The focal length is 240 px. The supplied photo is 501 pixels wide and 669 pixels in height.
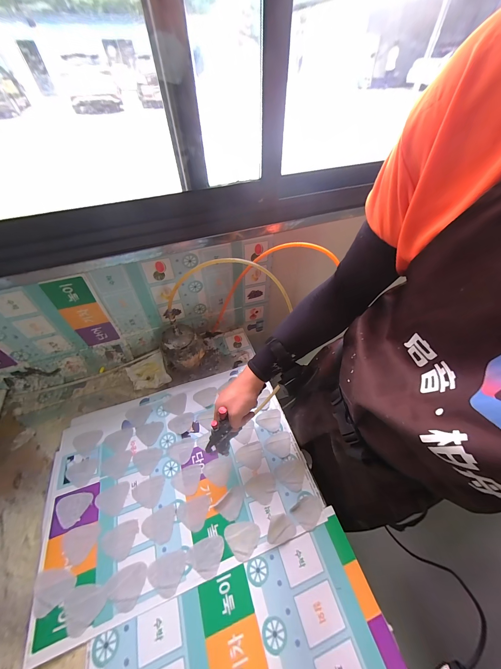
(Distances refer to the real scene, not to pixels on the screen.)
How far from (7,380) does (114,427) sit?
31.4 centimetres

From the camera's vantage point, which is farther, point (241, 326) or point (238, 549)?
point (241, 326)

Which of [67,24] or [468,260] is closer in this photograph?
[468,260]

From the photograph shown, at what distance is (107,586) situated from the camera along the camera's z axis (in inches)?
16.25

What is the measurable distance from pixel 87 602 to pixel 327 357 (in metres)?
0.614

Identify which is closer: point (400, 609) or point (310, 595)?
point (310, 595)

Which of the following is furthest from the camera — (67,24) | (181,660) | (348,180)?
(67,24)

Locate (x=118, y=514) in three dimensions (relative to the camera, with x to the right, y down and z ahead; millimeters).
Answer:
(-266, 361, 479)

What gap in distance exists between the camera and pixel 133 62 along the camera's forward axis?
1.575 metres

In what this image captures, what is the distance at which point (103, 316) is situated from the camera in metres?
0.601

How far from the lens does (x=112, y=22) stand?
1304 mm

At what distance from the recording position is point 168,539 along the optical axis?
457mm

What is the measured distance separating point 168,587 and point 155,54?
101.5cm

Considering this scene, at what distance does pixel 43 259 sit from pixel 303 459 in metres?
0.685

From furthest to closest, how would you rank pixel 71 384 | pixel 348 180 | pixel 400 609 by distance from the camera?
pixel 400 609, pixel 71 384, pixel 348 180

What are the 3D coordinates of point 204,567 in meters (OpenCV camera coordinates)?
(-0.084, 0.423, 0.434)

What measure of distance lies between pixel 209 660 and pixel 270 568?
143mm

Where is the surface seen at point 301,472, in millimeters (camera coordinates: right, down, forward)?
(112, 305, 530)

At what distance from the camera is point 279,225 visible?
23.71 inches

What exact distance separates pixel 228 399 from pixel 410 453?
0.279 meters

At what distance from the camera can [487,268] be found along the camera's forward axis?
0.190m

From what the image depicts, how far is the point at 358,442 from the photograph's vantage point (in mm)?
389

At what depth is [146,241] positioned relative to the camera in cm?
51.4
